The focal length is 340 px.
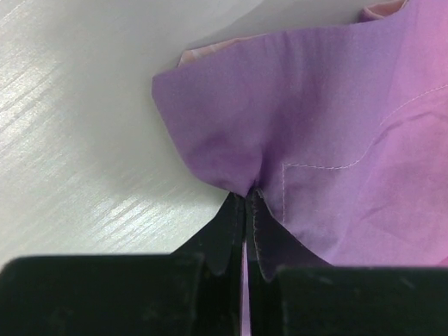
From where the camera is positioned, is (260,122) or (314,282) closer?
(314,282)

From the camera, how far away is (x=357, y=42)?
0.408 feet

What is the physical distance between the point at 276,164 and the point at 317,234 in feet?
0.150

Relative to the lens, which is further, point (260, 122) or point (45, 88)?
point (260, 122)

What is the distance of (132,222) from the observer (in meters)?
0.141

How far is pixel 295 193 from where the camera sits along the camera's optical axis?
14.7 centimetres

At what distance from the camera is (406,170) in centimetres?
16.9

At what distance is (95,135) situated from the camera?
0.119m

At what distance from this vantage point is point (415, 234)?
0.188 m

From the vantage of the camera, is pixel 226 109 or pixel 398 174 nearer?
pixel 226 109

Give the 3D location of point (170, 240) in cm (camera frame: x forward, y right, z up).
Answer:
(15.0, -2.3, -3.1)

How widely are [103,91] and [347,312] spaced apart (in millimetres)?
104

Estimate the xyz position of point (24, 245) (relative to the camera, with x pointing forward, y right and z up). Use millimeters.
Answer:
(132, -75, -29)

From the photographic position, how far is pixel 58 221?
13.1 cm

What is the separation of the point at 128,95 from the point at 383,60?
101 millimetres

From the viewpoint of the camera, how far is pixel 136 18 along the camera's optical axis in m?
0.104

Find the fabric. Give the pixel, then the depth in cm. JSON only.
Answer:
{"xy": [351, 119], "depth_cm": 13.7}

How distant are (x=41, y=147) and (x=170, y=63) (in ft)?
0.169
